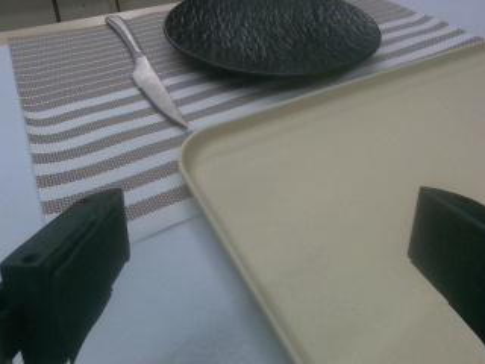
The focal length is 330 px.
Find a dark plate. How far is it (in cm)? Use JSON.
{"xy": [255, 37], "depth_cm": 32.6}
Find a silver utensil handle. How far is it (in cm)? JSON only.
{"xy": [114, 20], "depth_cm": 36.5}
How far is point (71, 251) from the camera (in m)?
0.07
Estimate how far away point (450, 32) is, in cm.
37.0
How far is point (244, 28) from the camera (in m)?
0.34
